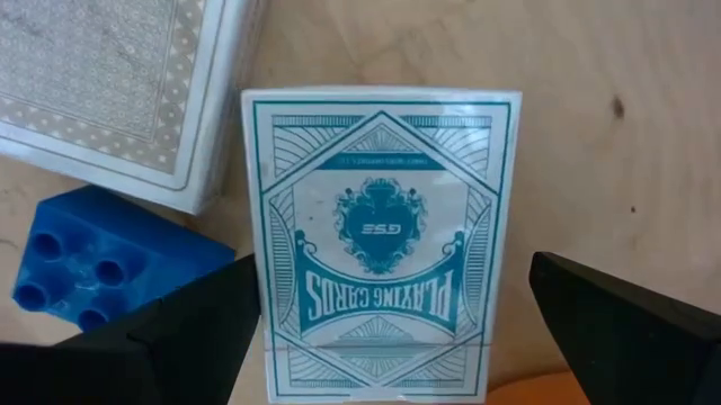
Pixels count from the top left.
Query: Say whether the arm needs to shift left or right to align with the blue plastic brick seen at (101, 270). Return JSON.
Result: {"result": "left"}
